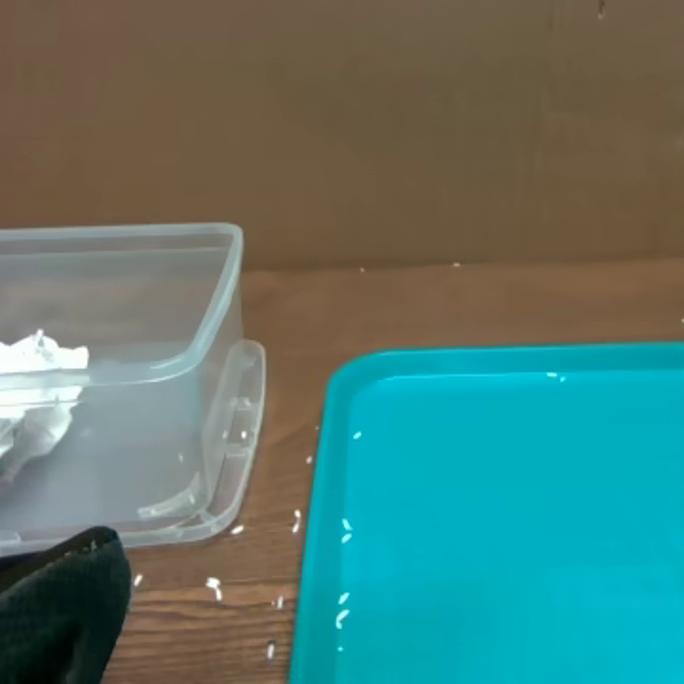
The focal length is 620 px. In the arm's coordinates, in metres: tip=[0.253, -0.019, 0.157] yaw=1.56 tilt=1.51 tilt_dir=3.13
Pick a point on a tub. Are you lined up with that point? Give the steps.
Tub: at (101, 428)
Going straight down, the gripper lands: below the picture
Gap right in the picture ≈ -0.144 m
Gap up in the picture ≈ 0.156 m
Picture right, in the arm's axes = (cos(yaw), sin(yaw)) = (cos(1.56), sin(1.56)) = (0.011, 1.000)
Picture up, in the arm's axes = (-sin(yaw), cos(yaw)) = (-1.000, 0.011)
Move = gap right × picture right + gap up × picture up = -0.144 × (0.011, 1.000) + 0.156 × (-1.000, 0.011) = (-0.158, -0.142) m
Goal = tip + move = (0.253, -0.019) + (-0.158, -0.142) = (0.095, -0.161) m
Distance to move = √((-0.158)² + (-0.142)²) = 0.212 m
Lined up (within 0.02 m)? 0.212 ≥ 0.02, so no
